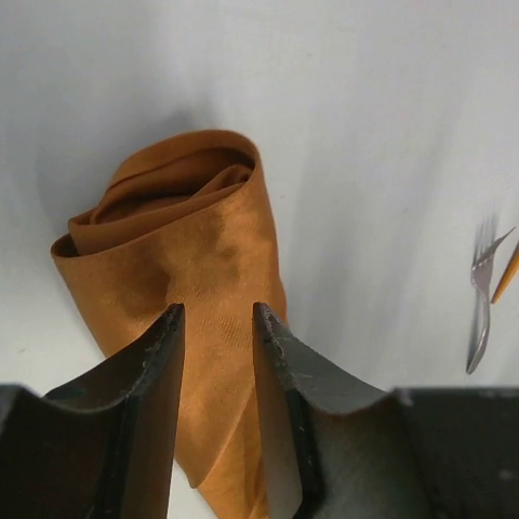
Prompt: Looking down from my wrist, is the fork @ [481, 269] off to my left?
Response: Nope.

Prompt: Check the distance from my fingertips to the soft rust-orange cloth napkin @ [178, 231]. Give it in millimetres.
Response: Around 32 millimetres, I'd say.

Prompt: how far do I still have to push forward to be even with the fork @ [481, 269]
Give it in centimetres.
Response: Roughly 11.3 centimetres ahead of the tips.

